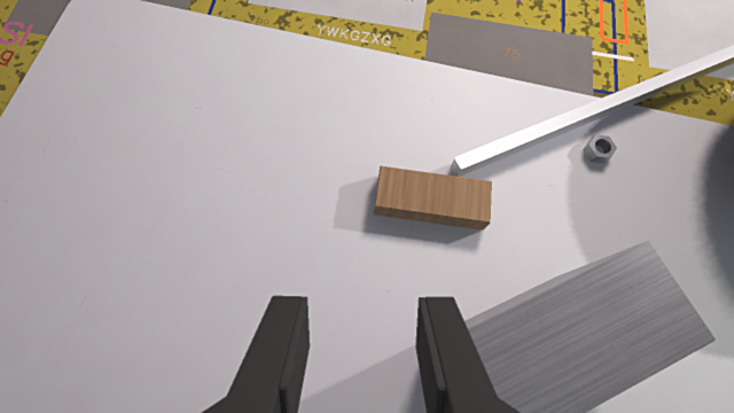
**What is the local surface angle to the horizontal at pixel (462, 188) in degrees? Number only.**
0

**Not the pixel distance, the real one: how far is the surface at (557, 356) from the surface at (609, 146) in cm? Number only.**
17.6

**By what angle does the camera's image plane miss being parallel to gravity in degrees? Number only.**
70

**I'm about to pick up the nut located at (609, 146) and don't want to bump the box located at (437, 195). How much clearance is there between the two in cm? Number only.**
7.6

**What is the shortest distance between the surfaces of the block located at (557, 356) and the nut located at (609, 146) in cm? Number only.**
8.4

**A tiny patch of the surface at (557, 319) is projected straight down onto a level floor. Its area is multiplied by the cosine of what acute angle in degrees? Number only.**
0

